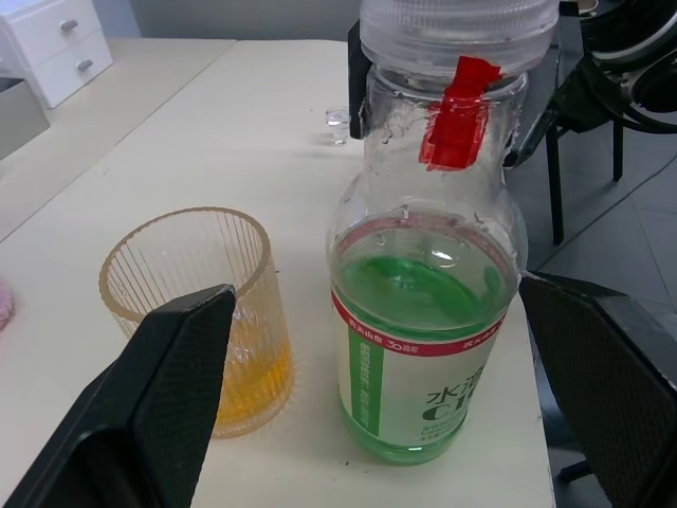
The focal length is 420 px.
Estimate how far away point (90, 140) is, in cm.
45.0
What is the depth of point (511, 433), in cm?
20.3
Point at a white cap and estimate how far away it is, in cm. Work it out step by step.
Pixel: (415, 36)
Opposite edges: (361, 38), (550, 38)
Size in the image = 550 - 361 = 189 px
Real size ≈ 3.9 cm
Distance = focal length × real size / size in the image = 420 × 3.9 / 189 = 8.7 cm
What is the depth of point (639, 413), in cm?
6.1
